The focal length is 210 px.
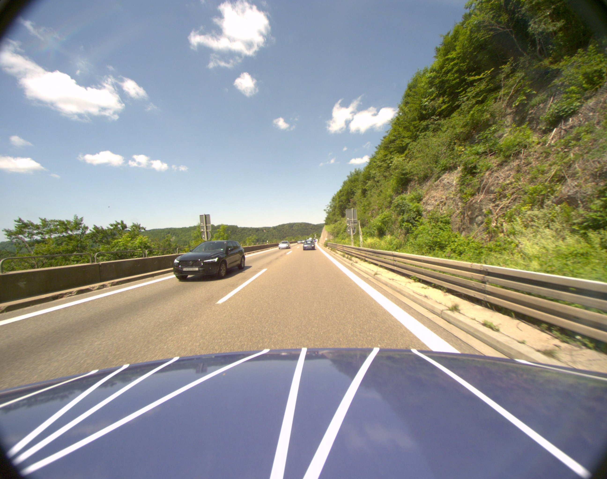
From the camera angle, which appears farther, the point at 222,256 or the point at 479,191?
the point at 479,191

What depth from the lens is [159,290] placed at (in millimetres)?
7718

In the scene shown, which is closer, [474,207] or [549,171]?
[549,171]

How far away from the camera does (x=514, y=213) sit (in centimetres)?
711

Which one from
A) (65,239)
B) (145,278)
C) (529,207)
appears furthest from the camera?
(65,239)

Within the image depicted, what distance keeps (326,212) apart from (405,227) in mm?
53366

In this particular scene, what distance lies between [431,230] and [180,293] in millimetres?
10688

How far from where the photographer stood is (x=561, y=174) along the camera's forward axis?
624 cm

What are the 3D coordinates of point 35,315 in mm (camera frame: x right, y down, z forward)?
(-6587, 1793, 5217)

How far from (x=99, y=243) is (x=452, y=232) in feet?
77.0

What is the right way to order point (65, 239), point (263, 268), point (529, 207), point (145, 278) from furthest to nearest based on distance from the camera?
point (65, 239)
point (263, 268)
point (145, 278)
point (529, 207)

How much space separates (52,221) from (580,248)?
23.9m

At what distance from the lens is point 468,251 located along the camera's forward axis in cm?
790

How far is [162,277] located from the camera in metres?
10.2

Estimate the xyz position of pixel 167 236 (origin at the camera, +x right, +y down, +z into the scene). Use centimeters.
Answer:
(-1612, -69, 2497)

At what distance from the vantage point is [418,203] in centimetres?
1435

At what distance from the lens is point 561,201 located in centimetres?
573

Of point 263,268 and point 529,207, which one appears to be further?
point 263,268

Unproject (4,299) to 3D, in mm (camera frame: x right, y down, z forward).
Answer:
(-7686, 1460, 5449)

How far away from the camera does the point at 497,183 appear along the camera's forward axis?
8.54m

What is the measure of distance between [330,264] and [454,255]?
6695 mm

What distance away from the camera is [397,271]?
7.50 meters

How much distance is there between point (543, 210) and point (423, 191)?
333 inches
